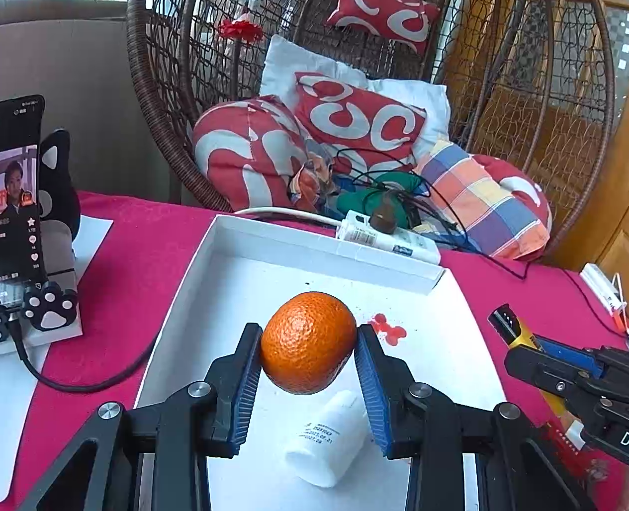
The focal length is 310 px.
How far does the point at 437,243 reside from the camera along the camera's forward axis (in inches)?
19.05

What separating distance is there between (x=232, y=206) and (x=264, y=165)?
64mm

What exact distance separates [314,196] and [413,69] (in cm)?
73.4

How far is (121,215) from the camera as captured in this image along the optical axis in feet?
0.945

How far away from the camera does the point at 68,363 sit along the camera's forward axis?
153 millimetres

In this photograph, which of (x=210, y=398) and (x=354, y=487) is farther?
(x=354, y=487)

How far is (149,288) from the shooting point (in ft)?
0.761

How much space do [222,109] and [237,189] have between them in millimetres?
134

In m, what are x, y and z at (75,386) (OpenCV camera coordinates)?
(-0.158, 0.087, 0.142)

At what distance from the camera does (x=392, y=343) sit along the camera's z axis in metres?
0.263

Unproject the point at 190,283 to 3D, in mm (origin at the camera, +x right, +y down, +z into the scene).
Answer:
(-93, 21, 216)

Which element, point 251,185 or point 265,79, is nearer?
point 251,185

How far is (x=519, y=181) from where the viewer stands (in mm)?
507

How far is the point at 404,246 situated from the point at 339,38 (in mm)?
783

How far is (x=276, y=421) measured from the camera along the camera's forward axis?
0.179m

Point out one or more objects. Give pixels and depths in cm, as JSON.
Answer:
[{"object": "shallow white rectangular cardboard tray", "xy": [321, 245], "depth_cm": 29.6}, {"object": "small white plastic bottle", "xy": [329, 442], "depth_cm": 14.2}]

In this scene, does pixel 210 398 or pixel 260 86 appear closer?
pixel 210 398

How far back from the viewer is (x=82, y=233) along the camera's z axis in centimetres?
24.6
